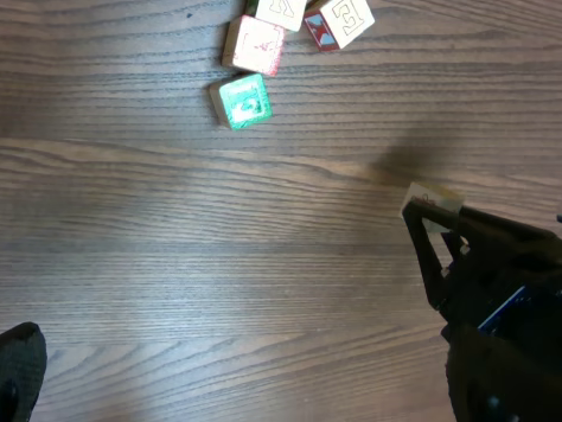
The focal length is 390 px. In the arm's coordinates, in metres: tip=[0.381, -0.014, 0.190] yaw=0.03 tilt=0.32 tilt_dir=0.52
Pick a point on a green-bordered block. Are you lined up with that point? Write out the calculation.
Green-bordered block: pixel (241, 96)
Going straight down, the gripper lands at: (161, 175)
Gap right in the image ≈ 0.050 m
Gap up in the image ≈ 0.056 m
Image right, in the arm's axes = (cos(yaw), sin(yaw)) = (cos(0.03), sin(0.03)) = (1.000, 0.030)
Image up, in the arm's axes = (-sin(yaw), cos(yaw)) = (-0.030, 1.000)
Move = gap right * image right + gap up * image up = 0.050 * (1.000, 0.030) + 0.056 * (-0.030, 1.000) = (0.048, 0.058) m
Target = tip + move = (0.381, -0.014) + (0.048, 0.058) = (0.429, 0.044) m
Distance to move = sqrt(0.048^2 + 0.058^2) = 0.075 m
Lined up (within 0.02 m)? 0.075 >= 0.02, so no
